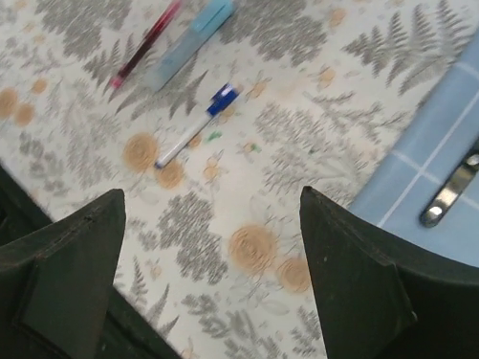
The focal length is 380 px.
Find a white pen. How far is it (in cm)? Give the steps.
Position in the image: (226, 97)
Endpoints: (155, 167), (233, 88)
Size in the image = sqrt((233 - 155)^2 + (167 - 88)^2) = 111 px
True size ≈ 10.6 cm
Distance = focal length * true size / size in the image = 380 * 10.6 / 111 = 36.3 cm
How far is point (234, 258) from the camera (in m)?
0.319
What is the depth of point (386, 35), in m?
0.319
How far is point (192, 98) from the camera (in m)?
0.372
